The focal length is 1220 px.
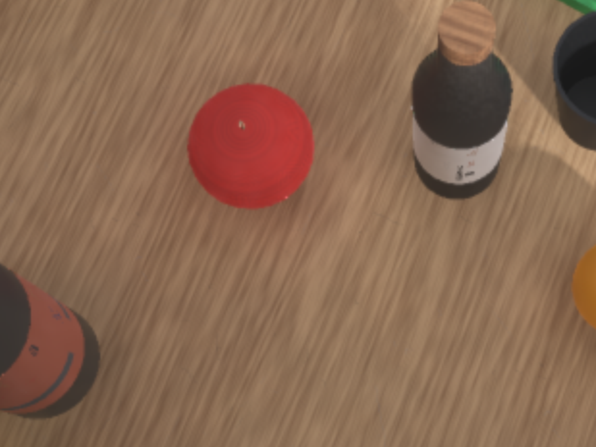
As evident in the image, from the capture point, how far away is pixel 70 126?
0.884 metres

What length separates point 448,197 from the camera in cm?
83.9

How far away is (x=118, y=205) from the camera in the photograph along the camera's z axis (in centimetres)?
86.6

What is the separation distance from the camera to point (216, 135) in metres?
0.791

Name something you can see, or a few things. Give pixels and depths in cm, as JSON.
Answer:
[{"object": "bottle", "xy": [460, 105], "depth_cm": 68.4}]

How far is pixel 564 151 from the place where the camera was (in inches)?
33.17

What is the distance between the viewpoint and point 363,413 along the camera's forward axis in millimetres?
813

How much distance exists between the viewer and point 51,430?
83.2 centimetres
